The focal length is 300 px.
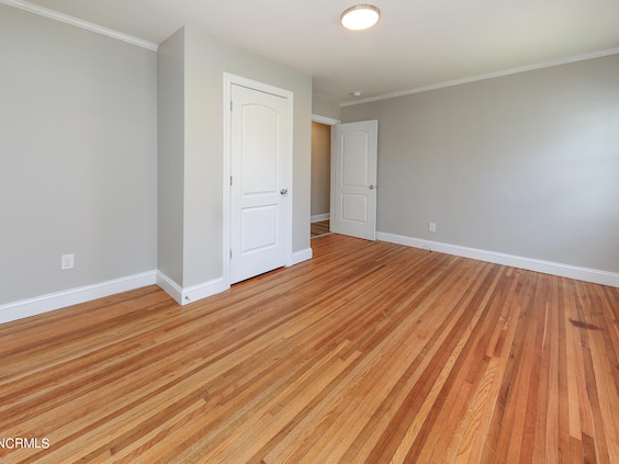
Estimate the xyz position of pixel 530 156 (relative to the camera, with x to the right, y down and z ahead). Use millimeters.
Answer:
(2668, -917, 3682)

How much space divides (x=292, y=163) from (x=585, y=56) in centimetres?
332

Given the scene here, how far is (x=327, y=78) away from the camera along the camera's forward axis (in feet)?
12.9

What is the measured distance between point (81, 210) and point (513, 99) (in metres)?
4.87

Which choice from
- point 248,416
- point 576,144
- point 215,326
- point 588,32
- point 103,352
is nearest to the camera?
point 248,416

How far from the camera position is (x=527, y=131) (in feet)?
12.1

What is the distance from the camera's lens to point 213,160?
2794mm

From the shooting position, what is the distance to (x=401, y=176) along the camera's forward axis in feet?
16.0

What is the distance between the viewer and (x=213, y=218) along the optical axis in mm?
2862

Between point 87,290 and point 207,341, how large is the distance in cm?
143

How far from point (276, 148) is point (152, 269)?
6.14ft

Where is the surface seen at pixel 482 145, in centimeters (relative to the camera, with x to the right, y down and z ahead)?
(230, -116, 404)

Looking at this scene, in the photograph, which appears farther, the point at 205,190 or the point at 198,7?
the point at 205,190

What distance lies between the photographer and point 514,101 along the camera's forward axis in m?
3.74

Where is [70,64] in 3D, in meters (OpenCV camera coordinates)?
(-1.97, -1.38, 2.42)

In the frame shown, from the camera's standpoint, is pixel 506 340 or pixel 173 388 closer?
pixel 173 388

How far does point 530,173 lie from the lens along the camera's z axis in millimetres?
3704

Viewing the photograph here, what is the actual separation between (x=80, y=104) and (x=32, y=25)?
1.90ft

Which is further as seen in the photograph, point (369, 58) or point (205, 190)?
point (369, 58)

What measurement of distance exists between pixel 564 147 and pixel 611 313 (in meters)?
1.86

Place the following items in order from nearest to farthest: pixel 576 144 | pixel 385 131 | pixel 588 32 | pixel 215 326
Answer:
pixel 215 326 → pixel 588 32 → pixel 576 144 → pixel 385 131

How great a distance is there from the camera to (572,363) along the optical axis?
1929mm

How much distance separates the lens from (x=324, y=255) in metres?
4.31
